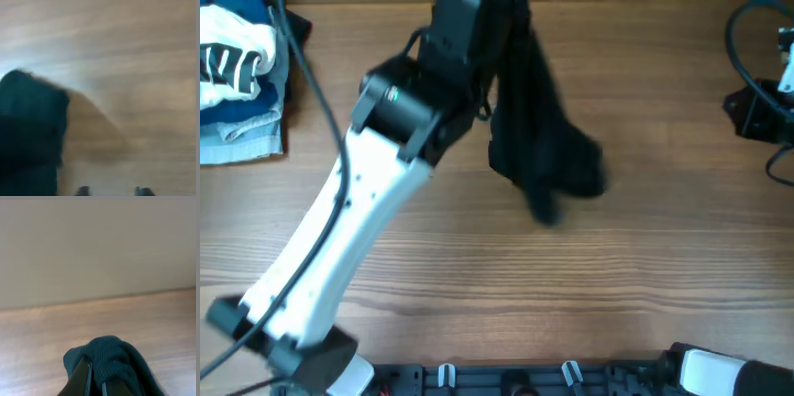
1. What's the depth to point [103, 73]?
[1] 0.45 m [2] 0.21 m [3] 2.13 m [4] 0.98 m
[1] 0.45 m
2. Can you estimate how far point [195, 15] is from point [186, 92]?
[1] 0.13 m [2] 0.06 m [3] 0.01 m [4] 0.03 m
[1] 0.13 m
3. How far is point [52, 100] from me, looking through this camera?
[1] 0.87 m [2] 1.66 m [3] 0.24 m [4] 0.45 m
[4] 0.45 m
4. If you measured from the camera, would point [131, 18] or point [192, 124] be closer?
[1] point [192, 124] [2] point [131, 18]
[1] point [192, 124]
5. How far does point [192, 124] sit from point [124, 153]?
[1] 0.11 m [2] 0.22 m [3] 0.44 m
[1] 0.11 m
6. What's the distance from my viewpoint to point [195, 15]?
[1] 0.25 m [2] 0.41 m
[2] 0.41 m
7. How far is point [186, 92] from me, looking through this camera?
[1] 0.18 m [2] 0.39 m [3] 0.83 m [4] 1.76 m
[2] 0.39 m
